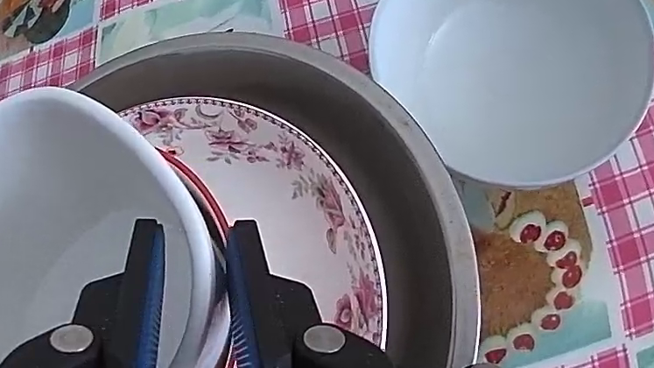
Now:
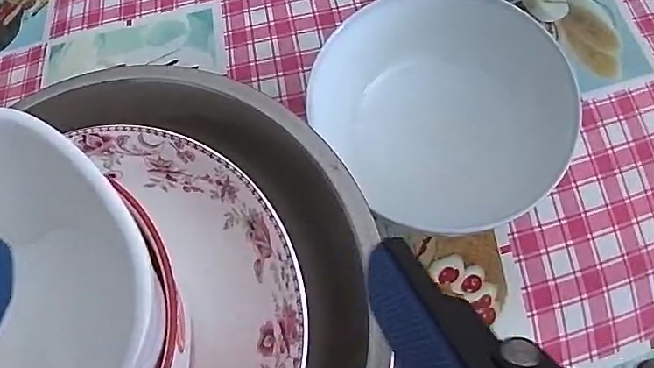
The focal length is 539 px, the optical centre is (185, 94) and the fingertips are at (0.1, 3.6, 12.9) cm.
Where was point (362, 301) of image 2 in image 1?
[444, 268]
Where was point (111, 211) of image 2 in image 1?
[165, 186]
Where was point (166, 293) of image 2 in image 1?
[230, 270]
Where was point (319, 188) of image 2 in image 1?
[389, 147]
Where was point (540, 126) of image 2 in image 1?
[613, 66]
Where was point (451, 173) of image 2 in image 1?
[525, 121]
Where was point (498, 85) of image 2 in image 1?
[566, 25]
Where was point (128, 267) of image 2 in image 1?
[187, 245]
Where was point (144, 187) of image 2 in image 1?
[206, 161]
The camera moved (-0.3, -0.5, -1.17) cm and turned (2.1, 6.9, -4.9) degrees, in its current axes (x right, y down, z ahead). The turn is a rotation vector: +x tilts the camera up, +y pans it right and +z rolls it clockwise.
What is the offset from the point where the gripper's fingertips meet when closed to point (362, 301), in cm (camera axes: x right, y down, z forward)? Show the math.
Same point in image 1: (444, 268)
Lens distortion: too large to triangulate
Depth by eye ≈ 15.9 cm
Right of the camera ≈ 5.8 cm
Down from the camera ≈ 6.7 cm
Offset = (right, down, depth) − fingertips = (5.8, 6.7, 15.9) − (0.1, 3.6, 12.9) = (5.7, 3.1, 3.0) cm
Between the fingers? no
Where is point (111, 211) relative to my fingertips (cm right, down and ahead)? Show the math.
Same point in image 1: (165, 186)
Lens distortion: small
With the camera's turn undone = (165, 186) rotated by (-2.1, -6.9, 4.9) degrees = (90, 203)
Disparity in x = 90 − 111 = -21 px
Pixels from centre = 90 − 185 = -95 px
Depth = (focal length × move right − pixels from centre × move ahead) ÷ disparity = (539 × (-0.3) − (-95) × (-1.17)) ÷ (-21) = (-161.7 − 111.15) ÷ (-21) = -272.85 ÷ (-21) = 13.0 cm
Right of the camera = (x − centre x) × depth ÷ focal length = (111 − 185) × 13.0 ÷ 539 = -1.8 cm
Down from the camera = (y − centre y) × depth ÷ focal length = (211 − 94) × 13.0 ÷ 539 = 2.8 cm
Offset = (right, down, depth) − fingertips = (-1.8, 2.8, 13.0) − (0.1, 3.6, 12.9) = (-1.9, -0.8, 0.1) cm
Between the fingers? yes
